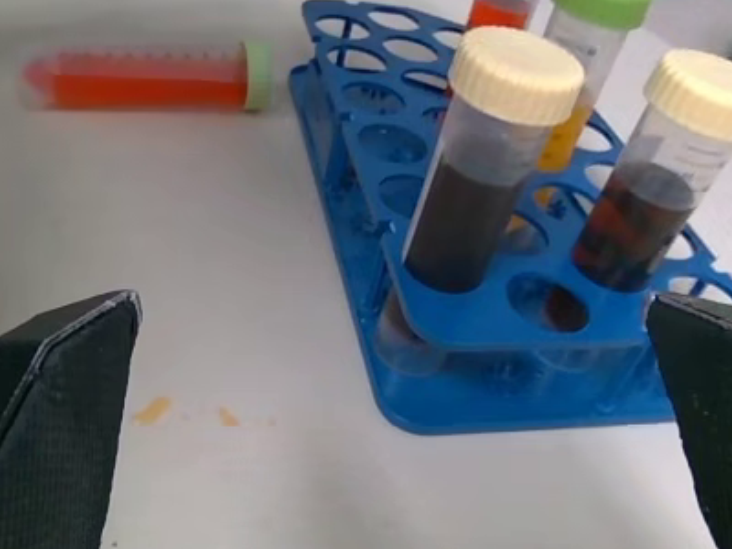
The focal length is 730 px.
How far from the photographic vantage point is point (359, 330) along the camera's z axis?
0.262 metres

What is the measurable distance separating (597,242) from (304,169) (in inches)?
5.69

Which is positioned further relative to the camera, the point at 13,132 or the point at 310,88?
the point at 310,88

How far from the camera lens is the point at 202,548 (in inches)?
7.53

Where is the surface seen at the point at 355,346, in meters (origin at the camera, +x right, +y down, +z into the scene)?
(-0.004, 0.026, 0.261)

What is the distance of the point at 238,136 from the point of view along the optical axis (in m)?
0.343

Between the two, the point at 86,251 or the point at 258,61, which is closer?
the point at 86,251

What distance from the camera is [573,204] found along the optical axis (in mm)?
302

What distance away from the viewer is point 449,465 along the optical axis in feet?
0.760

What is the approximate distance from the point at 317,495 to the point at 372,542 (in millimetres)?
21

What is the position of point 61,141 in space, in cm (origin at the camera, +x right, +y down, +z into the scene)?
(-13.4, -5.8, 31.0)

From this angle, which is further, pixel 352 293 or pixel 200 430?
pixel 352 293

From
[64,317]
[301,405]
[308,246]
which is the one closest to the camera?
[64,317]

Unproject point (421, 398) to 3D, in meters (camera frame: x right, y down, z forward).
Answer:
(0.018, 0.041, 0.242)

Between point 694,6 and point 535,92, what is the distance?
558mm

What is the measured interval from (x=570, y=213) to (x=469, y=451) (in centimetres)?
11.6

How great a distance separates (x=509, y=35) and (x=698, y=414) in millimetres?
139

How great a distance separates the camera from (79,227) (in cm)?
27.3

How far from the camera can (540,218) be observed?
0.270m

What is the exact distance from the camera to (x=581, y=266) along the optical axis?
252 millimetres

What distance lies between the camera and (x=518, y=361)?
0.257 m

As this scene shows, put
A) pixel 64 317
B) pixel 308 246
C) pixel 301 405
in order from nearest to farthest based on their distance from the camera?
pixel 64 317, pixel 301 405, pixel 308 246

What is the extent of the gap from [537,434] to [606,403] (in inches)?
1.17
